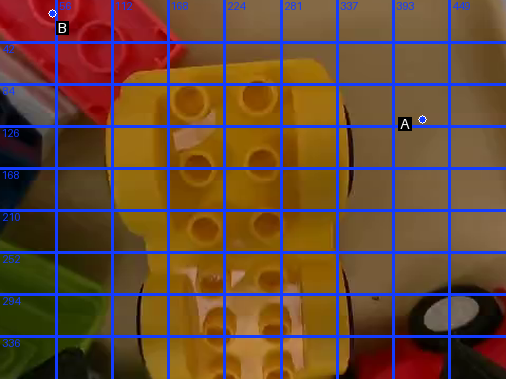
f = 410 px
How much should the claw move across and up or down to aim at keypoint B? Left by 5 cm; up by 7 cm
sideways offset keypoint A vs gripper Right by 5 cm
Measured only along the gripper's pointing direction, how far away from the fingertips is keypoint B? 5 cm
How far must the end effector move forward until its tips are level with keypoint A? 6 cm
